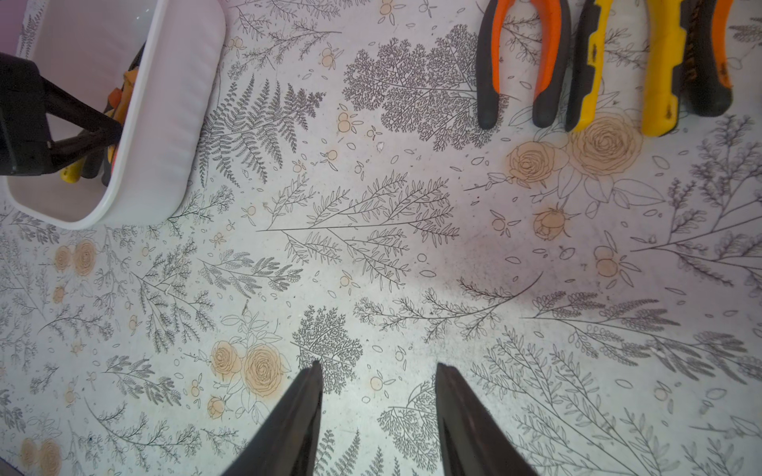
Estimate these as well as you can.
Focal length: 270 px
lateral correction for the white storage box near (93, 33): 11.6 inches to the left
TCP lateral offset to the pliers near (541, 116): 4.1 inches to the right
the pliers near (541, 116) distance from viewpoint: 6.7 inches
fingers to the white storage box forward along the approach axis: 10.6 inches
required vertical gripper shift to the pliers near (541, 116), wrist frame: 2.9 inches up
